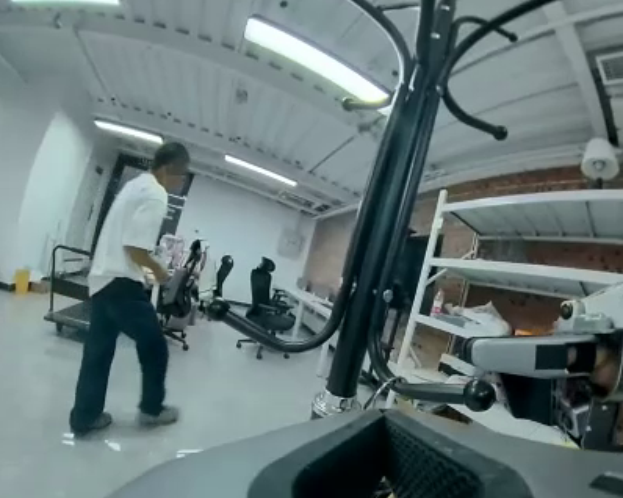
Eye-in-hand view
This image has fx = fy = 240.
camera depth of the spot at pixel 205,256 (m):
2.55
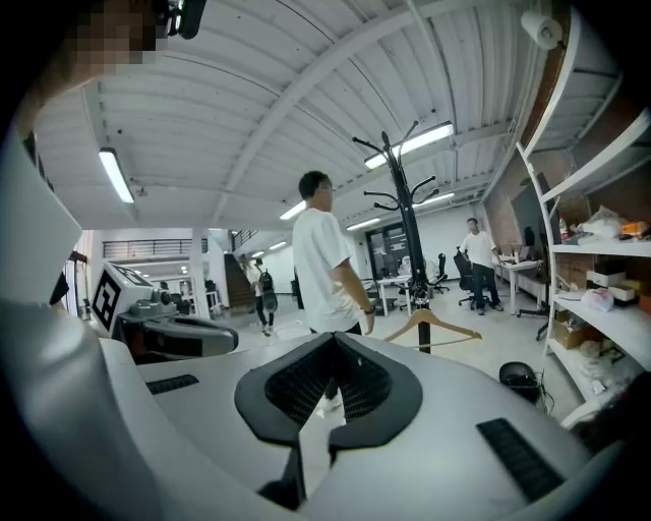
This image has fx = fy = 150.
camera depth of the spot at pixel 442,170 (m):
2.66
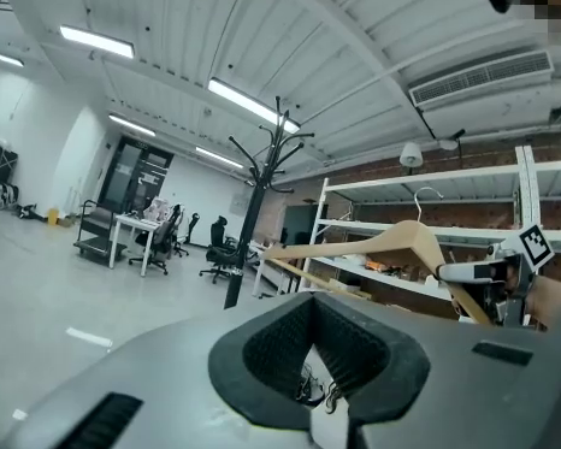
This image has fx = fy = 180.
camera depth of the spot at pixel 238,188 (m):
5.93
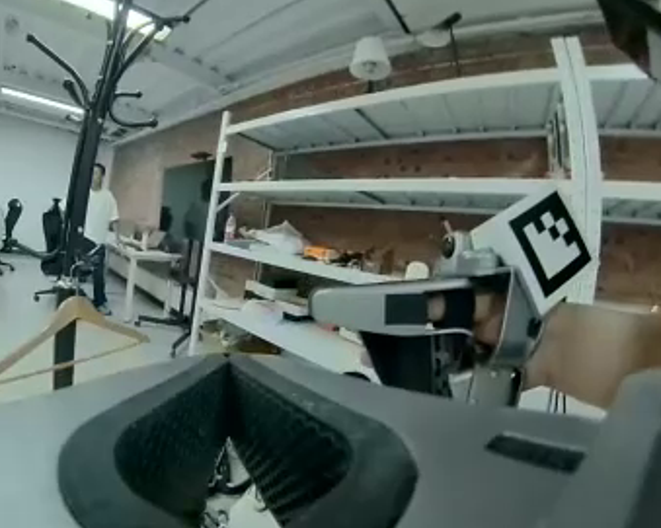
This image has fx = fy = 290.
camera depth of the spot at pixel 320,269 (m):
1.48
